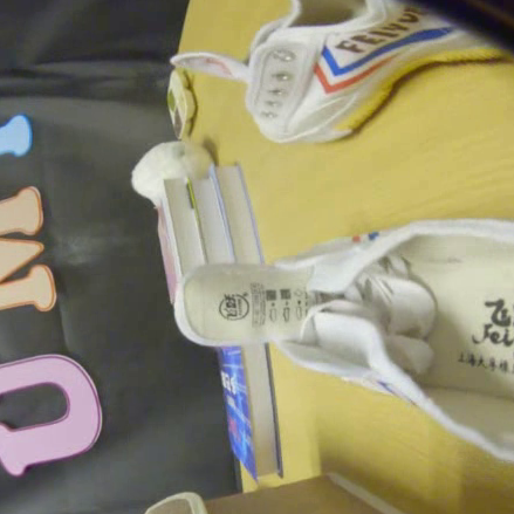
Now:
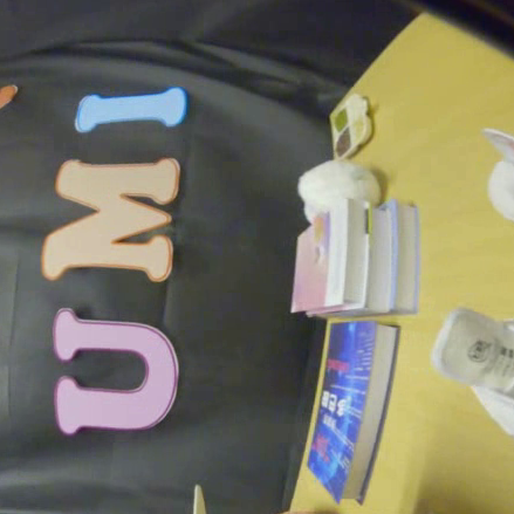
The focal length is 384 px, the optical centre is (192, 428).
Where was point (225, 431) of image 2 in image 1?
[159, 434]
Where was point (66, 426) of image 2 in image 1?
[13, 469]
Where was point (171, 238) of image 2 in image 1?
[48, 264]
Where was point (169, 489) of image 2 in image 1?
[126, 503]
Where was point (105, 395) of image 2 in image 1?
[37, 430]
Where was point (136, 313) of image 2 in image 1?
[38, 345]
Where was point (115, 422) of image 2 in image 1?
[55, 452]
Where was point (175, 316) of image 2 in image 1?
[75, 338]
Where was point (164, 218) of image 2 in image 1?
[37, 247]
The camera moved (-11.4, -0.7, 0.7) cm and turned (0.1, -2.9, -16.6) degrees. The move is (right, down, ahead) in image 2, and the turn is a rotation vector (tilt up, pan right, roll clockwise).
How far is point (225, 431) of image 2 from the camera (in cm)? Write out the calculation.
In image 1: (159, 434)
Lens distortion: small
Corrected for the turn = (159, 434) rotated by (-0.1, 2.9, 16.6) degrees = (178, 428)
Disparity in x = 178 - 225 = -47 px
Pixels from centre = 178 - 192 = -14 px
Depth = (focal length * move right - pixels from centre * move ahead) / disparity = (384 * (-11.4) - (-14) * 0.7) / (-47) = (-4377.6 - (-9.8)) / (-47) = -4367.8 / (-47) = 92.9 cm
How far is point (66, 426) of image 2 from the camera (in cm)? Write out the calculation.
In image 1: (13, 469)
Lens distortion: too large to triangulate
Estimated depth ≈ 93.4 cm
